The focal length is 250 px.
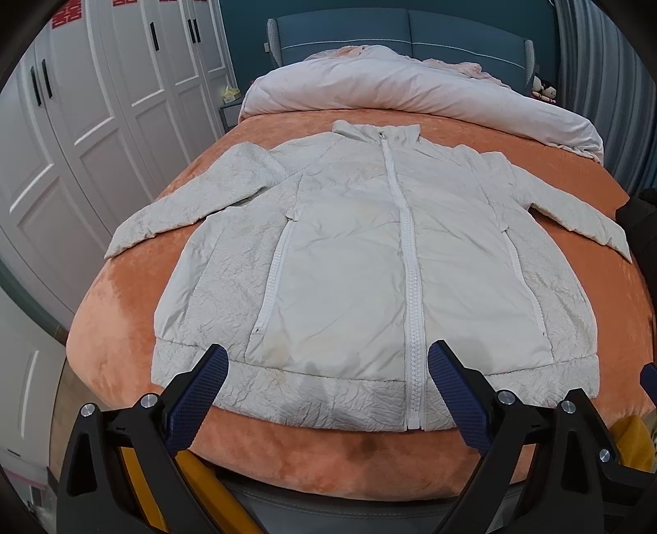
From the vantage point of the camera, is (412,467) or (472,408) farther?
(412,467)

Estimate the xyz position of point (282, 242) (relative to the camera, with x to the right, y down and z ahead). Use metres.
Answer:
(-0.057, -0.040, 0.299)

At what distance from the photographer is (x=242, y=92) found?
1634mm

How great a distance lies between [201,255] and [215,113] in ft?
5.872

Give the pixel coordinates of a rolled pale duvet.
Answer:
(415, 90)

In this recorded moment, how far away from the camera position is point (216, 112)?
4.849 ft

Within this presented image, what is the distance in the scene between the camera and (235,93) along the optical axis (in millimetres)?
1526

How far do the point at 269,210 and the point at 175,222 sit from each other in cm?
21.0

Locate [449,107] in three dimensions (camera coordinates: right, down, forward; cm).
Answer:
(43.4, -60.9, 69.9)

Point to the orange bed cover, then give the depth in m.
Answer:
(136, 304), 0.306 m

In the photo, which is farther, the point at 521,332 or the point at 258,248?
the point at 258,248

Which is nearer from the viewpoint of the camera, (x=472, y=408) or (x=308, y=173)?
(x=472, y=408)

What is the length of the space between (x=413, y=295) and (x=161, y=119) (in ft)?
5.130

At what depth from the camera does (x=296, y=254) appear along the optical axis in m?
0.283

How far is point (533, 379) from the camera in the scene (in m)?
0.156

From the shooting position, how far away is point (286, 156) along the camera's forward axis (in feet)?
1.643

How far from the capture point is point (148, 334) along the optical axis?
27.0cm

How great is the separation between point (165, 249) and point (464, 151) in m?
0.645

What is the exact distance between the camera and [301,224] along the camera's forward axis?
317 millimetres

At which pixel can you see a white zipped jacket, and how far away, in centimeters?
[361, 263], 26.1 centimeters
